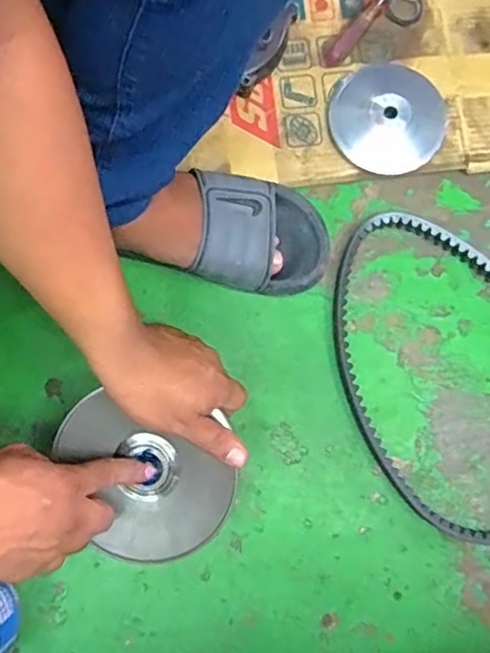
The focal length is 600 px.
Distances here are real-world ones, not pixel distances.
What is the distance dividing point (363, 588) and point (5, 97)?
516 millimetres

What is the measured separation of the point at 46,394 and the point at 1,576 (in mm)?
210

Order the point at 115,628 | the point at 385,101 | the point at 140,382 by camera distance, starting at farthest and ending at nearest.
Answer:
the point at 385,101, the point at 115,628, the point at 140,382

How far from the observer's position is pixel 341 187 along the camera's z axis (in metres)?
0.63

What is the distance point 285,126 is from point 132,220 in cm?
21.8

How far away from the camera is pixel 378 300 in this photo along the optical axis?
62.2 cm

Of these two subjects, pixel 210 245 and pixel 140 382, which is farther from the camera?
pixel 210 245

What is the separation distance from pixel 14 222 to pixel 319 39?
1.463ft

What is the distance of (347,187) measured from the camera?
63.3 centimetres

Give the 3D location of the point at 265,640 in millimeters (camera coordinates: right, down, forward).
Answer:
(18, 290, 567)

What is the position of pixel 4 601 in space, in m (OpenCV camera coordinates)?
(-0.211, 0.241, 0.526)

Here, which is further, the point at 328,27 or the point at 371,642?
the point at 328,27

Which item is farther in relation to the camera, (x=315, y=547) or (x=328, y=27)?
(x=328, y=27)

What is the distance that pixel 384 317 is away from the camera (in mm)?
621

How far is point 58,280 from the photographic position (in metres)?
0.37

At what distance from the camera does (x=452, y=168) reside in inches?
25.23

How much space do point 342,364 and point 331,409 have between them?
0.05 m

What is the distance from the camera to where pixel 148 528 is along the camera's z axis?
0.51 meters

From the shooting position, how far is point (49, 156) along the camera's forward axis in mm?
320

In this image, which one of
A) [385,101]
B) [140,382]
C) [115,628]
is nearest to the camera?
[140,382]

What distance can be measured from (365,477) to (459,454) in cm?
9.7

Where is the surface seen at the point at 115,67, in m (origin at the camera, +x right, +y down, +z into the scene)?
(-0.078, -0.156, 0.353)

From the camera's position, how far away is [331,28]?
2.115ft
